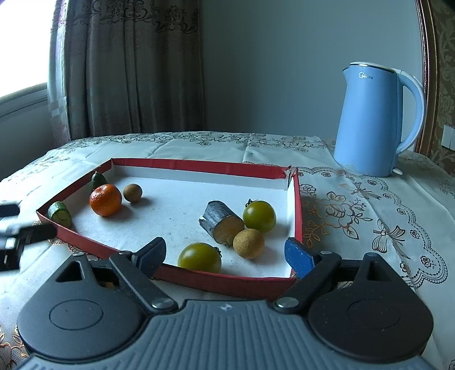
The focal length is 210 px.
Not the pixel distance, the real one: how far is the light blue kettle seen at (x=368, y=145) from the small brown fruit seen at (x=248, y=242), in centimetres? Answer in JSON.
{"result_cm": 34.1}
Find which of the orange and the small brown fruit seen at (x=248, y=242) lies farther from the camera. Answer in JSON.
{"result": "orange"}
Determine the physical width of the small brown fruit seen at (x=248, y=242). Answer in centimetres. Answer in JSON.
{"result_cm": 2.8}
